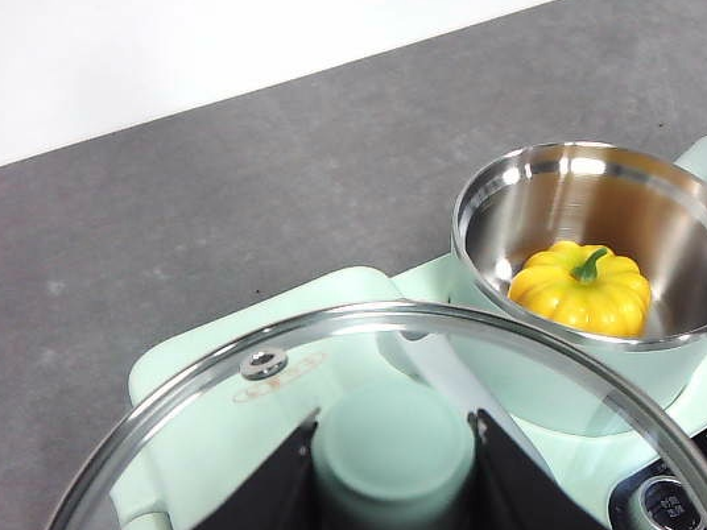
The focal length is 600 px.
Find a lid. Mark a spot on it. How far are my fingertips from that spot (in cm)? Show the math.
Where the fingertips would meet: at (399, 434), depth ~ 12.3 cm
Lid: at (354, 427), depth ~ 10.8 cm
Ahead = object depth - fingertip depth = 10.8 - 12.3 = -1.5 cm
Right of the fingertips ~ -0.8 cm
Down from the fingertips ~ -0.5 cm
Straight-line distance = sqrt(ahead**2 + right**2 + down**2) = sqrt((-1.5)**2 + (-0.8)**2 + (-0.5)**2) = 1.8 cm
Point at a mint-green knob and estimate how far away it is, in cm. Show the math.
Location: (392, 444)
Opposite edges: (315, 469), (470, 469)
Size in the image = 470 - 315 = 155 px
Actual size ~ 2.7 cm
Depth = focal length * actual size / size in the image = 600 * 2.7 / 155 = 10.5 cm
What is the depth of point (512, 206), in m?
0.382
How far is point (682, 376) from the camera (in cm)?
31.6
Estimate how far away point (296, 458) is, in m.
0.100
